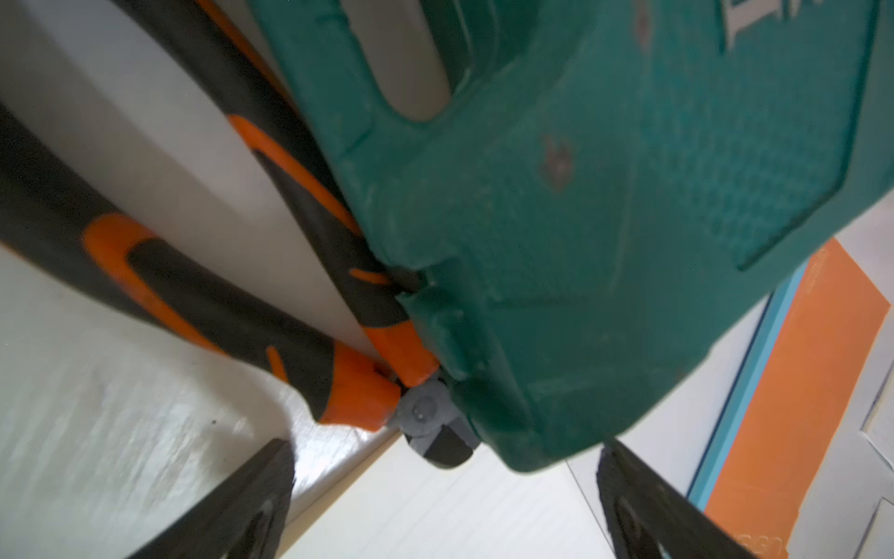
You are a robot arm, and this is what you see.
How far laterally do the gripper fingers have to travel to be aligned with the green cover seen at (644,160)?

Roughly 4 cm to the right for the green cover.

